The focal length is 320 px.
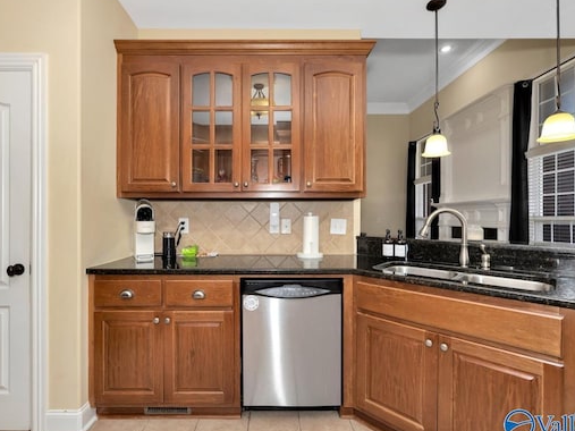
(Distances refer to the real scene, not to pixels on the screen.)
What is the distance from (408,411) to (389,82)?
3674 millimetres

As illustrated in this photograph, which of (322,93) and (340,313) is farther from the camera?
(322,93)

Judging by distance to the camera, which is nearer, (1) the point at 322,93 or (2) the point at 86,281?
(2) the point at 86,281

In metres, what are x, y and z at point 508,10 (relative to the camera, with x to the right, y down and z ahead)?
(1.55, -1.45, 2.39)

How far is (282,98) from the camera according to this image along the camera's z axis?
2.31 m

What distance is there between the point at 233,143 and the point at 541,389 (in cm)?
205

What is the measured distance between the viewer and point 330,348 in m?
1.95

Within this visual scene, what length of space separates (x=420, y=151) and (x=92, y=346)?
460 cm

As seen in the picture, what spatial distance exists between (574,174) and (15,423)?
167 inches

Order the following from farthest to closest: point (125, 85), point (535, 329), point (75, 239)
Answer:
point (125, 85)
point (75, 239)
point (535, 329)

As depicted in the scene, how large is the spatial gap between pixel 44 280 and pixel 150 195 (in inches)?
33.0

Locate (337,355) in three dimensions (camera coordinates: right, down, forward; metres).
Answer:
(0.29, 0.83, 1.96)

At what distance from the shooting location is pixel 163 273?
1.87m

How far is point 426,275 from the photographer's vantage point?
2144 mm

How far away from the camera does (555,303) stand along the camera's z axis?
1362 mm

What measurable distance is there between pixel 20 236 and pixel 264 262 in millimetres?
1446

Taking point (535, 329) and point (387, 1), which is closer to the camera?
point (535, 329)

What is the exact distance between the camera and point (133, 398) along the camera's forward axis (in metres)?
1.85

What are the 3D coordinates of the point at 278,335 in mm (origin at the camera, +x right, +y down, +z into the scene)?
(-63, 708, 1917)

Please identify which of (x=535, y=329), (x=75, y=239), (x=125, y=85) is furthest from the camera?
(x=125, y=85)

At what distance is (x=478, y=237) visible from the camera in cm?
263

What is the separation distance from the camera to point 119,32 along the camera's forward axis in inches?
84.3

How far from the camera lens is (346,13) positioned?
7.60 feet
